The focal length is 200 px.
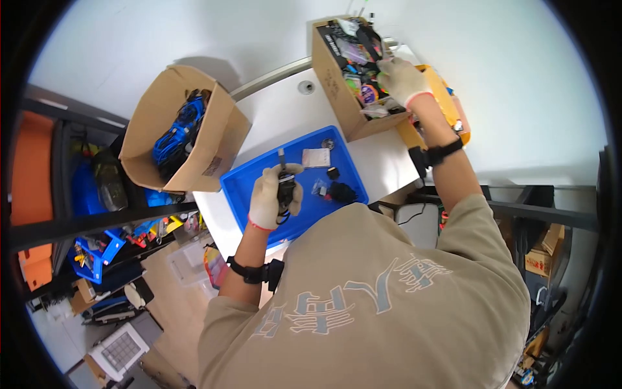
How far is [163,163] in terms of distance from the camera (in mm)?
480

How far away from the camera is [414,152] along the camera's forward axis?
37.8cm

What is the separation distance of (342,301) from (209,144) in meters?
0.431

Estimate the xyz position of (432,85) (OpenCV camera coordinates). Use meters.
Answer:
(0.398, -0.357, 0.476)

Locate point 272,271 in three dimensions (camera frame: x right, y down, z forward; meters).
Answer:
(-0.075, 0.158, 0.393)

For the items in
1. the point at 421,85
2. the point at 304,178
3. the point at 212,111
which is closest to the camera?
the point at 421,85

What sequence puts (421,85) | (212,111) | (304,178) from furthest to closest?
(304,178) → (212,111) → (421,85)

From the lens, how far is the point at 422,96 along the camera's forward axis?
0.965 feet

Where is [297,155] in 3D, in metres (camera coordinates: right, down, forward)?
(-0.039, -0.141, 0.674)

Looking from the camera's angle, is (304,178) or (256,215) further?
(304,178)

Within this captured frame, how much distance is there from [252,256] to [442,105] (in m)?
0.682

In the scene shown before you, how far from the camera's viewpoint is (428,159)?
0.347m

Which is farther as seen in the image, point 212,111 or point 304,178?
point 304,178

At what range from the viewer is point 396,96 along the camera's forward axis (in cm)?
34.3

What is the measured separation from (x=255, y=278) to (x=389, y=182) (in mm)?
570

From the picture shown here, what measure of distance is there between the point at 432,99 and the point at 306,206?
0.515 metres

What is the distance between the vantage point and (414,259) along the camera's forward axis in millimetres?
239

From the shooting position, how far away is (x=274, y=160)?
67.8 centimetres

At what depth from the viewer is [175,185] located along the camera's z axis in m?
0.393

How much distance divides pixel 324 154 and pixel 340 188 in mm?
135

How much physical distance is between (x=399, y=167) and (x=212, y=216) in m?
0.753

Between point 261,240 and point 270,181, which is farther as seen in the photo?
point 261,240

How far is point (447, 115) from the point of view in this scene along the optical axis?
48.6 cm
